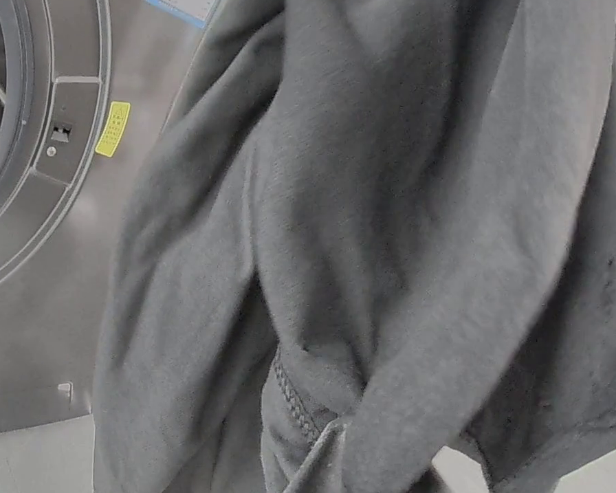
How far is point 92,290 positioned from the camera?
0.400 metres

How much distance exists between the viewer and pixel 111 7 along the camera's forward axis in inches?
9.88

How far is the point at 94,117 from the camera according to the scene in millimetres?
300

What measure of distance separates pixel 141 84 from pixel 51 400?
0.445m

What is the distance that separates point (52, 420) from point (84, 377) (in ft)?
0.337

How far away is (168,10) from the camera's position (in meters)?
0.279

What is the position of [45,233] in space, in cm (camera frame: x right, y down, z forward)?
(-27.0, -1.1, 32.8)

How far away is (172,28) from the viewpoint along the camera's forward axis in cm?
29.2

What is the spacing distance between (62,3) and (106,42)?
0.167 ft

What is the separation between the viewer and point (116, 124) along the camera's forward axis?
31.6 cm

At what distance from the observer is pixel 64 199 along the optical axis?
0.324 metres

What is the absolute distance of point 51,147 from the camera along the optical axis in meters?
0.291

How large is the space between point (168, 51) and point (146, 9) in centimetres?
4.4

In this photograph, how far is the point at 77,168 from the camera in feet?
1.038

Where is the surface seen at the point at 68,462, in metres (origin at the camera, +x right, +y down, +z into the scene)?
(-0.366, 0.320, 0.442)

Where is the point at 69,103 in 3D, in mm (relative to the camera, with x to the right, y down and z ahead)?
(-218, -124, 280)
